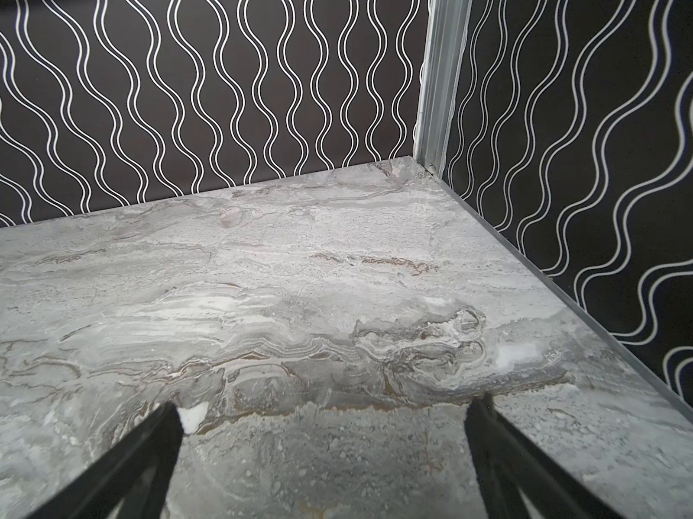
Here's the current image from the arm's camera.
I want to know how far pixel x=129, y=382 is from pixel x=643, y=414.
A. 8.7 inches
B. 13.2 inches
Answer: B
Tell me how far into the scene pixel x=332, y=488 sits, measured from the camera.
A. 6.4 inches
B. 4.2 inches
C. 2.8 inches
Answer: A
Please report the distance between the lens and pixel x=480, y=110.
A. 6.9 inches
B. 15.2 inches
C. 33.2 inches
D. 3.2 inches
Answer: B
depth from camera for pixel x=129, y=382
A. 5.4 inches
B. 17.4 inches
C. 8.0 inches
D. 11.8 inches
Answer: C
Which is closest to the camera between pixel x=15, y=80 and pixel x=200, y=451?
A. pixel x=200, y=451
B. pixel x=15, y=80
Answer: A
